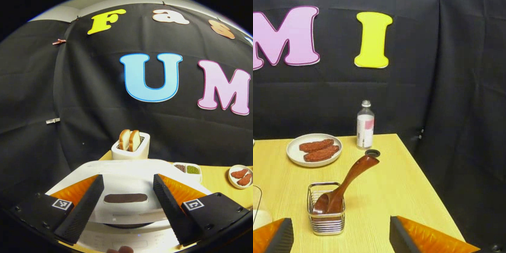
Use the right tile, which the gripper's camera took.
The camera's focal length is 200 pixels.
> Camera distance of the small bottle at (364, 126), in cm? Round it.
67 centimeters
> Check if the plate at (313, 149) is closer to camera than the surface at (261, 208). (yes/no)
No
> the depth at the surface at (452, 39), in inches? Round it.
32 inches
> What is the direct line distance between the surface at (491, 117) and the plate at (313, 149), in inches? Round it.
28 inches
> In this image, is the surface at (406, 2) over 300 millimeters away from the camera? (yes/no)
Yes
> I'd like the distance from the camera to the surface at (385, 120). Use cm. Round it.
98 centimeters
